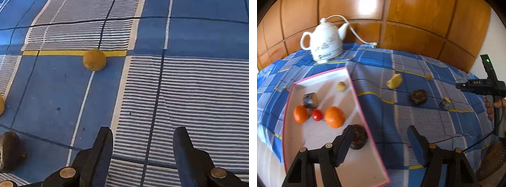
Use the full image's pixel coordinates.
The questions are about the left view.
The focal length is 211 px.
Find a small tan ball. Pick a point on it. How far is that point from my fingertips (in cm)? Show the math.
Where the fingertips would meet: at (144, 134), depth ≈ 12.9 cm
Small tan ball: at (94, 60), depth ≈ 21.6 cm
Ahead = object depth - fingertip depth = 21.6 - 12.9 = 8.7 cm
Right of the fingertips ≈ -5.1 cm
Down from the fingertips ≈ -5.4 cm
Total distance = sqrt(ahead^2 + right^2 + down^2) = sqrt(8.7^2 + (-5.1)^2 + (-5.4)^2) = 11.4 cm
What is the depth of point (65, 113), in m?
0.212
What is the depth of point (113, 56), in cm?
22.9
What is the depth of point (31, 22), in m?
0.297
